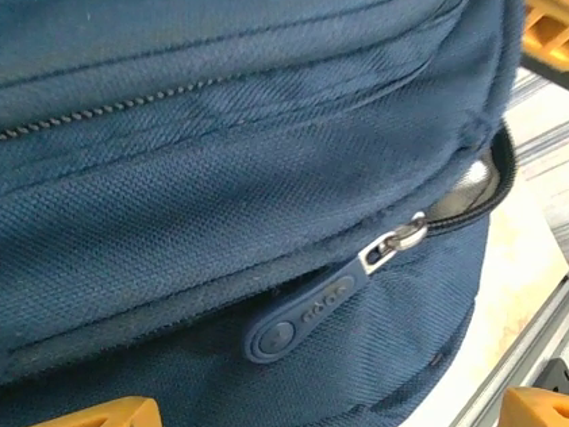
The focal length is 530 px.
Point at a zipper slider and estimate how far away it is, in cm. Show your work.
Location: (288, 323)
Opposite edges: (246, 357), (419, 212)
Apparent size = √((419 - 246)² + (357 - 212)²) = 226 px
Physical size ≈ 4.5 cm
Depth = focal length · physical size / apparent size = 530 · 4.5 / 226 = 10.6 cm
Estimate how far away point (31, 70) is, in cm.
7.3
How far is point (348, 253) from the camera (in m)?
0.10
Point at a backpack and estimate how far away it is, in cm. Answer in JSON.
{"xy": [183, 118], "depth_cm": 8.5}
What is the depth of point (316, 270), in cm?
10.2
